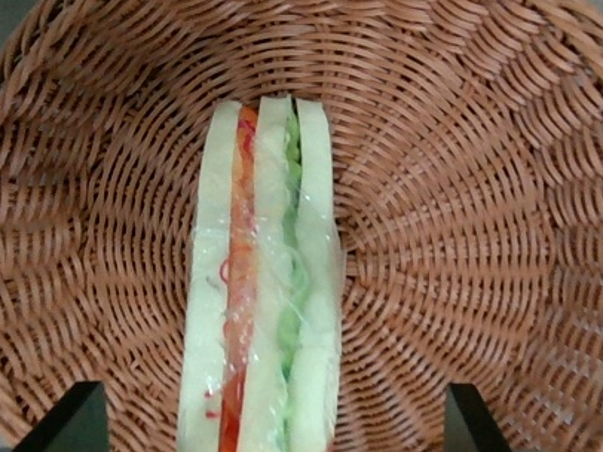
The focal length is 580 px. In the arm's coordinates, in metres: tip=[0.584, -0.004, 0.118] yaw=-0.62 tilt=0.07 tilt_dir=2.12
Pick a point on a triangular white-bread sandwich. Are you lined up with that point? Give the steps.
Triangular white-bread sandwich: pixel (265, 295)
Going straight down, the gripper lands at: (286, 369)
Error right in the image ≈ -0.008 m
Error up in the image ≈ 0.020 m
Image right, in the arm's axes = (cos(yaw), sin(yaw)) = (cos(-0.62), sin(-0.62)) = (0.814, -0.581)
Image up, in the arm's axes = (-sin(yaw), cos(yaw)) = (0.581, 0.814)
Move = error right × image right + error up × image up = -0.008 × (0.814, -0.581) + 0.020 × (0.581, 0.814) = (0.005, 0.021) m
New position = tip + move = (0.584, -0.004) + (0.005, 0.021) = (0.589, 0.017) m
Length of the move = √(0.005² + 0.021²) = 0.022 m
Lined up (within 0.02 m)? 0.022 ≥ 0.02, so no
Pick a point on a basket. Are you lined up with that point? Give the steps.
Basket: pixel (516, 210)
Going straight down, the gripper lands at: (286, 369)
Error right in the image ≈ 0.093 m
Error up in the image ≈ 0.037 m
Image right, in the arm's axes = (cos(yaw), sin(yaw)) = (cos(-0.62), sin(-0.62)) = (0.814, -0.581)
Image up, in the arm's axes = (-sin(yaw), cos(yaw)) = (0.581, 0.814)
Move = error right × image right + error up × image up = 0.093 × (0.814, -0.581) + 0.037 × (0.581, 0.814) = (0.097, -0.024) m
New position = tip + move = (0.584, -0.004) + (0.097, -0.024) = (0.681, -0.028) m
Length of the move = √(0.097² + (-0.024)²) = 0.100 m
Lined up (within 0.02 m)? 0.100 ≥ 0.02, so no
